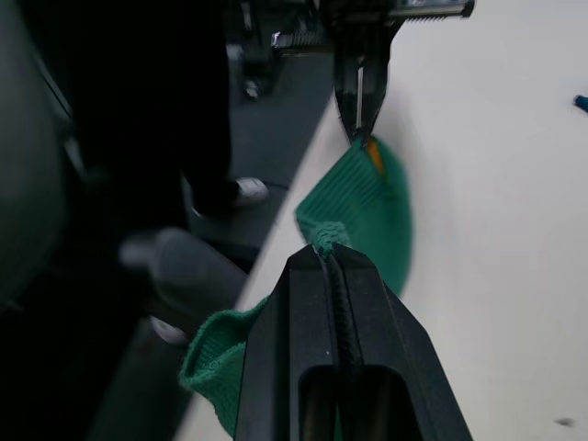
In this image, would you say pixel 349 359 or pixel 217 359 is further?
pixel 217 359

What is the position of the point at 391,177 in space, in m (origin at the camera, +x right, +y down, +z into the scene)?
(0.064, -0.028, 0.231)

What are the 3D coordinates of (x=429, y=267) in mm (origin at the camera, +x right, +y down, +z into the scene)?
(81, 28, 211)

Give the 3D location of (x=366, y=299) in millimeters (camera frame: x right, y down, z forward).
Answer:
(14, 15, 68)

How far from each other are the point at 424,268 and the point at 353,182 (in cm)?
6.7

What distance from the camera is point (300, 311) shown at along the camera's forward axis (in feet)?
0.214

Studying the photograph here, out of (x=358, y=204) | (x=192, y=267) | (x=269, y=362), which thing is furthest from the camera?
(x=192, y=267)

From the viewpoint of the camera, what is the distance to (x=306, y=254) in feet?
0.277

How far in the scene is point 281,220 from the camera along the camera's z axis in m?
0.231

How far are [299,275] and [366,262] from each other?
0.016 meters

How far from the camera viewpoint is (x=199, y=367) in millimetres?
86

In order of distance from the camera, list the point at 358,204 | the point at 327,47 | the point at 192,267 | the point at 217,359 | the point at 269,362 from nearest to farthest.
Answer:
the point at 269,362
the point at 217,359
the point at 358,204
the point at 327,47
the point at 192,267

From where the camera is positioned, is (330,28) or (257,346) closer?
(257,346)

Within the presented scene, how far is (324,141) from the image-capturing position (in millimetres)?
295

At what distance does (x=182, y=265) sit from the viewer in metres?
0.365

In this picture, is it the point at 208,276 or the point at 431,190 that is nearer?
the point at 431,190

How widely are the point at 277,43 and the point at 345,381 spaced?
241 millimetres

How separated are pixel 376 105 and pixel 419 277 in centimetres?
10.7

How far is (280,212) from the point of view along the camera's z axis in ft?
0.773

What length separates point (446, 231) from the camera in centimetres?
22.8

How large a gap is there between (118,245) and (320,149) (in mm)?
211

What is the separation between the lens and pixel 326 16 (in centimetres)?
22.6
